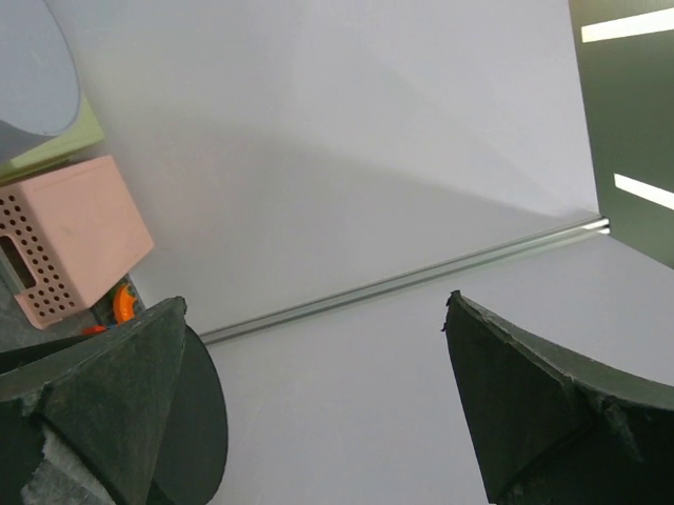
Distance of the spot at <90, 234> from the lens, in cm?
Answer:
68.1 centimetres.
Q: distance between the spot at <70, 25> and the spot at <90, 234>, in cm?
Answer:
39.6 centimetres.
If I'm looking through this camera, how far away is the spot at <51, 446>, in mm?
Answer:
73 millimetres.
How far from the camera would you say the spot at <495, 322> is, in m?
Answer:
0.116 metres.
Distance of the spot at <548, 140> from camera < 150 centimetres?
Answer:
Yes.
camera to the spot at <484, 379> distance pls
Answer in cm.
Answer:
11.5 centimetres.
